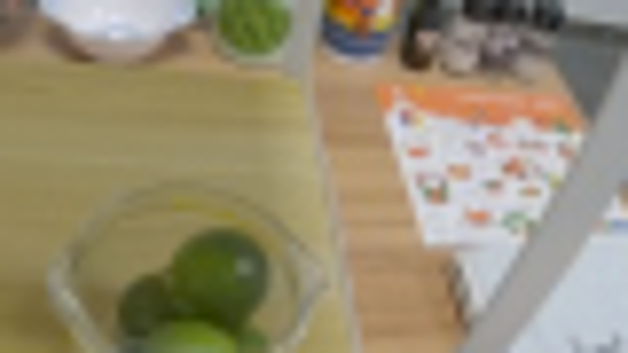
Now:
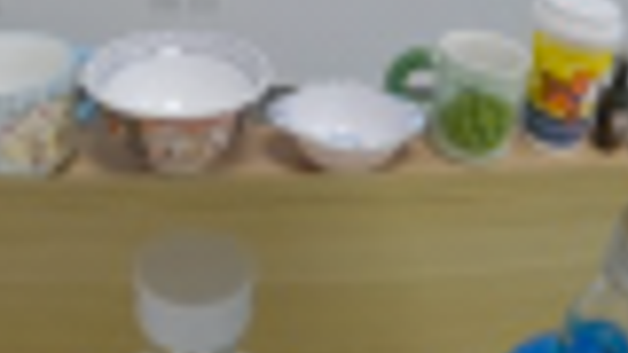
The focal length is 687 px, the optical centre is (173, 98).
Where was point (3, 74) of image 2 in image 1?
out of view
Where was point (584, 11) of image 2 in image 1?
out of view
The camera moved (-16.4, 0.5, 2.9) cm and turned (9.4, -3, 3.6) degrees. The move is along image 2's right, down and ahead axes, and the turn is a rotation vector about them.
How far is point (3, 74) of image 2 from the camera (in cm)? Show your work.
Match in image 1: out of view, so can't triangulate
Depth ≈ 55.0 cm
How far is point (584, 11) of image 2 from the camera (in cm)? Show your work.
Match in image 1: out of view, so can't triangulate
Depth ≈ 51.2 cm
